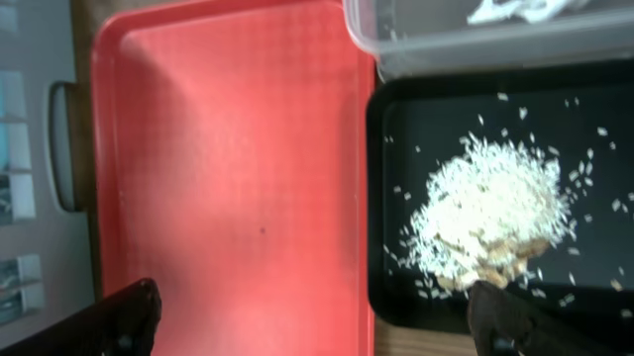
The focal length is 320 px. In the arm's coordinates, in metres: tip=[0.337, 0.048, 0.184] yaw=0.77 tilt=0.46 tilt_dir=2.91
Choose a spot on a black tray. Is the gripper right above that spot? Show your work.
Black tray: pixel (423, 109)
Where the gripper would land: (366, 214)
Offset right in the picture ≈ 0.041 m
Offset up in the picture ≈ 0.083 m
Picture right, in the arm's axes = (cos(yaw), sin(yaw)) = (cos(0.77), sin(0.77)) = (0.718, 0.696)
Picture up, in the arm's axes = (-sin(yaw), cos(yaw)) = (-0.696, 0.718)
Move = offset right * picture right + offset up * picture up = 0.041 * (0.718, 0.696) + 0.083 * (-0.696, 0.718) = (-0.028, 0.088) m
Target = tip + move = (0.337, 0.048) + (-0.028, 0.088) = (0.309, 0.136) m
Length of the move = sqrt((-0.028)^2 + 0.088^2) = 0.092 m
Lined up (within 0.02 m)? 0.092 >= 0.02, so no
